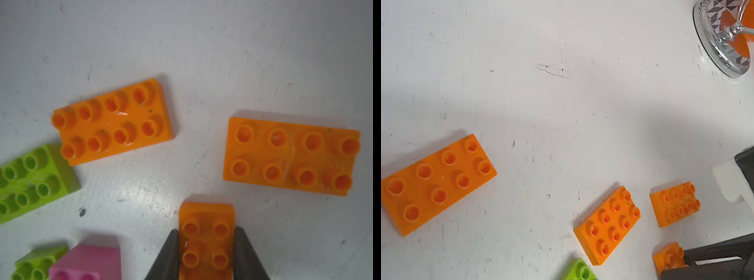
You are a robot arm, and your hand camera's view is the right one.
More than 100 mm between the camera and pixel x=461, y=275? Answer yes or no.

Yes

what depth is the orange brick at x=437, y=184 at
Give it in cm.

I'd estimate 19.1 cm.

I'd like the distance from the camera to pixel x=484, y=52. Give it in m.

That's 0.250 m.

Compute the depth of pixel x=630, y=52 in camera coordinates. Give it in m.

0.371 m, roughly.

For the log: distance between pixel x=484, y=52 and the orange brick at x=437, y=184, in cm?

11.1 cm

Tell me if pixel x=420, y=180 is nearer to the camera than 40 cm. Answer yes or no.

Yes

